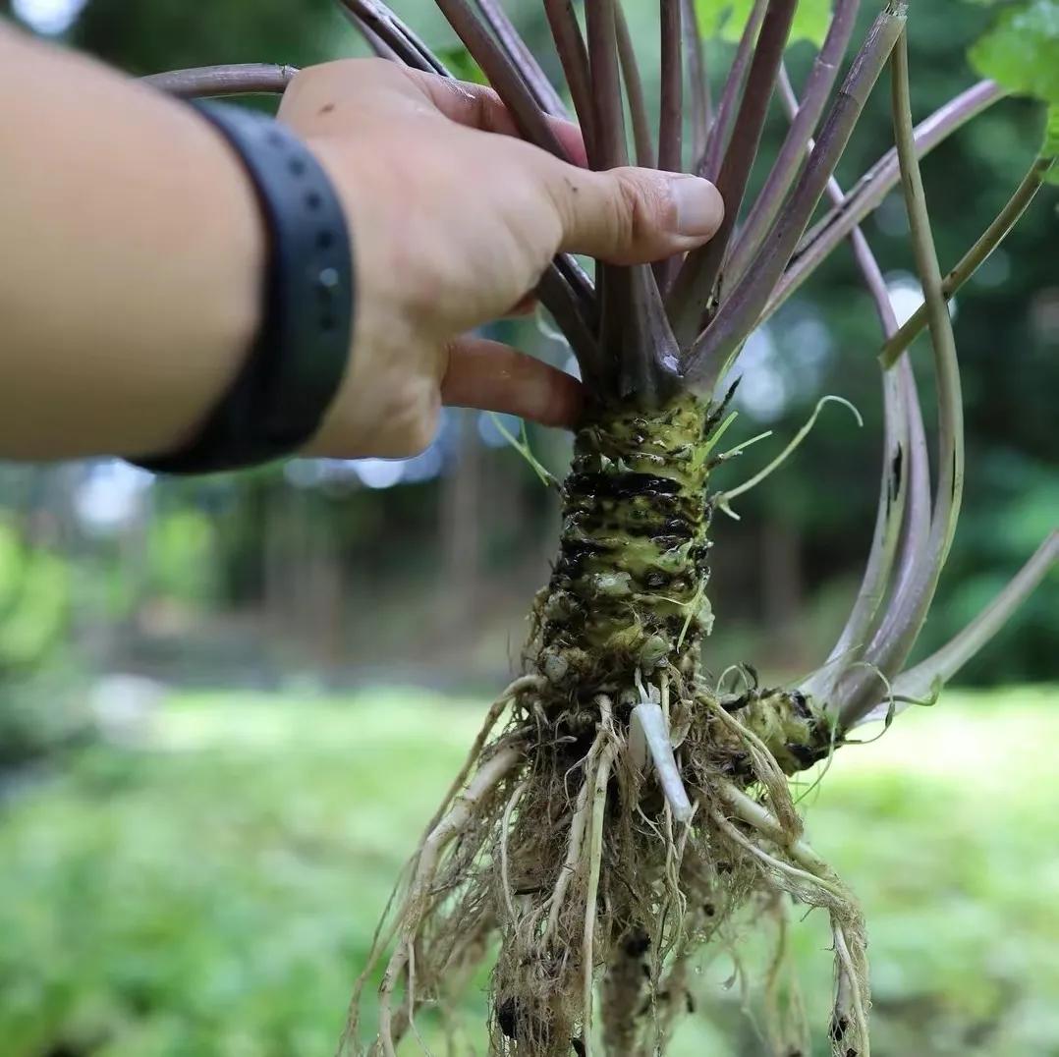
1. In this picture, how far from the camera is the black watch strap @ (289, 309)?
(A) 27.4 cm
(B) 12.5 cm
(A)
